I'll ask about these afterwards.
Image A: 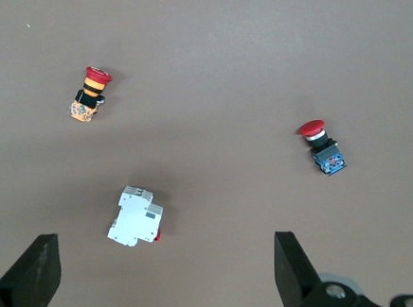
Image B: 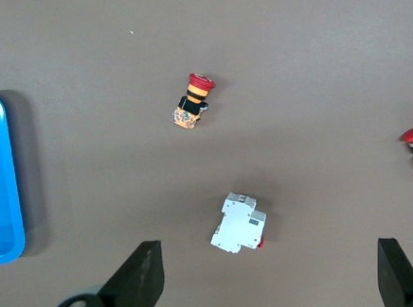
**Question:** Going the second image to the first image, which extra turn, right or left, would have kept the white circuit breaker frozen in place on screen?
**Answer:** left

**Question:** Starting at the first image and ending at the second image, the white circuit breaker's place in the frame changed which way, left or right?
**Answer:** right

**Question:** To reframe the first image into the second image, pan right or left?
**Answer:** left

